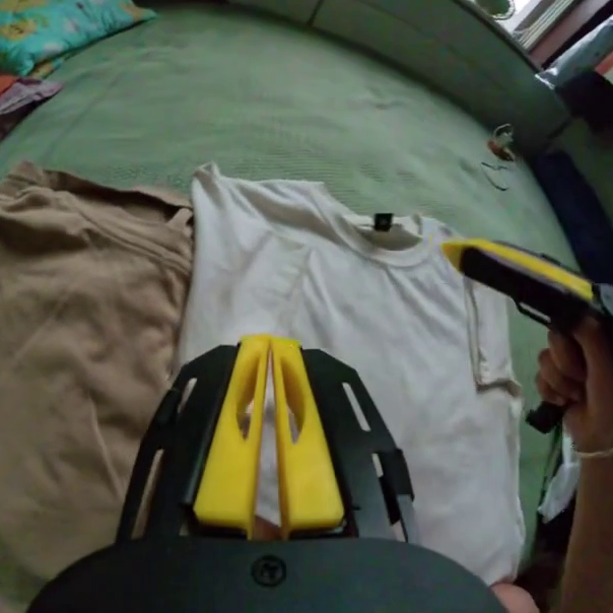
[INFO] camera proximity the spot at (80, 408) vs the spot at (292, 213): spot at (80, 408)
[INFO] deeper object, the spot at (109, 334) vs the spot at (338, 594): spot at (109, 334)
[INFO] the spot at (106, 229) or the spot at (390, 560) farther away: spot at (106, 229)
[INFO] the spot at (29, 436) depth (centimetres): 14
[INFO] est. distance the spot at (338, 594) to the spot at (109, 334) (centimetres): 22
